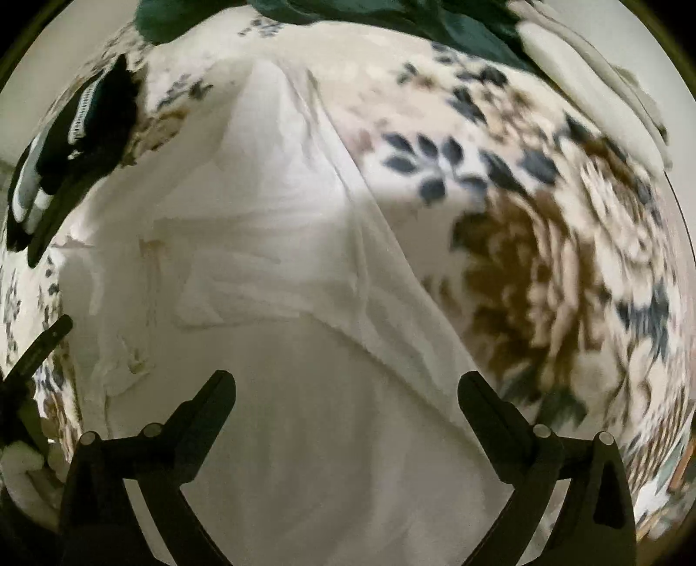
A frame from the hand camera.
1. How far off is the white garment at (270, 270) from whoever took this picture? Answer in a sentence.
From the lens, the white garment at (270, 270) is about 19.9cm away.
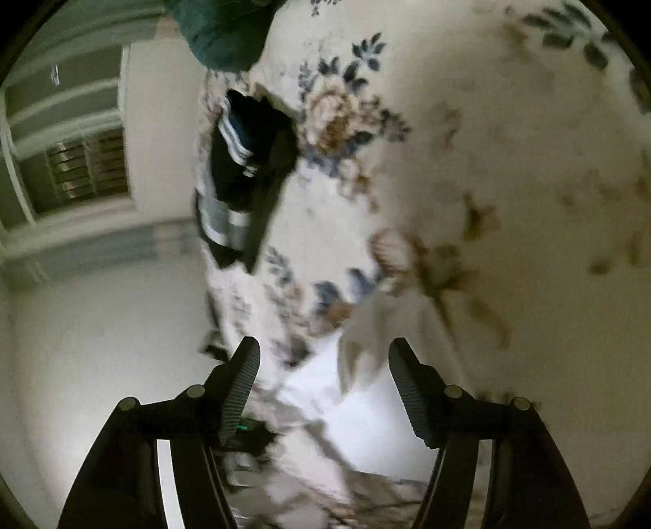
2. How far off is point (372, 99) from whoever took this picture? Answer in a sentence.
From the lens, point (372, 99) is about 18.9cm away.
